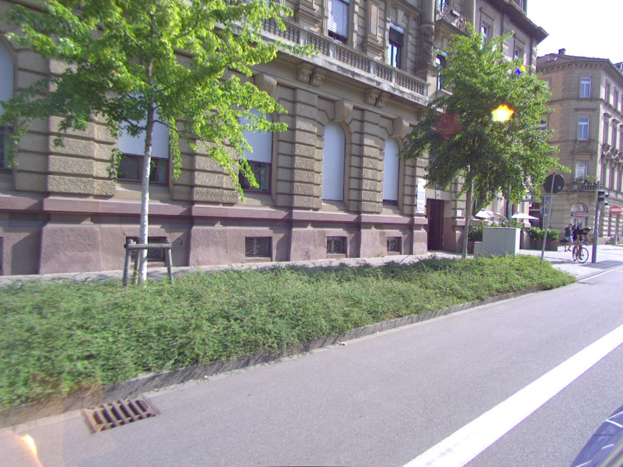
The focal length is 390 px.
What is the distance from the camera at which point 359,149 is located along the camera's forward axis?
48.4 ft

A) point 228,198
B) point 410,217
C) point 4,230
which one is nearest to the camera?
point 4,230

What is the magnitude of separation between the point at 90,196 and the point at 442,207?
16.0m

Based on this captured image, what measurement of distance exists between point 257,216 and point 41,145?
5.65 meters

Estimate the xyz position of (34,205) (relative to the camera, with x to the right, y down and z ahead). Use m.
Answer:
(-5.93, -0.57, 8.21)

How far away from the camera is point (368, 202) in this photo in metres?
15.0

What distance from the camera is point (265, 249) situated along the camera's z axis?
1237 cm

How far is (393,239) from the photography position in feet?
53.7

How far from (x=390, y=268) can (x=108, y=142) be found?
25.0 feet

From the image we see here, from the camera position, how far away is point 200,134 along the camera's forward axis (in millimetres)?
6524

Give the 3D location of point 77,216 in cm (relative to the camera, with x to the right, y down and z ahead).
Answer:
(-533, -38, 875)

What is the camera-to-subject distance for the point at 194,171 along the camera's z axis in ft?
34.3

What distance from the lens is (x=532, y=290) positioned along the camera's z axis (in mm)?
9488

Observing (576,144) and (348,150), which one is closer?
(348,150)

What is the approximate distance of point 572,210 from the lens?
34.9 meters

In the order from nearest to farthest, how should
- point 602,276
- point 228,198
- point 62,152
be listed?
point 62,152 < point 228,198 < point 602,276

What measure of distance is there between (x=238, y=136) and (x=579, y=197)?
38.3 metres

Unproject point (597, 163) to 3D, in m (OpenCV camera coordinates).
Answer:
(25.61, -6.01, 34.74)

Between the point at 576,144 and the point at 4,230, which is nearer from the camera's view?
the point at 4,230

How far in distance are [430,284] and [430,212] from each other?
37.1 ft

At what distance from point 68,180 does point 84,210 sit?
2.28ft

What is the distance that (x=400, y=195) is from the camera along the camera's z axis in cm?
1685
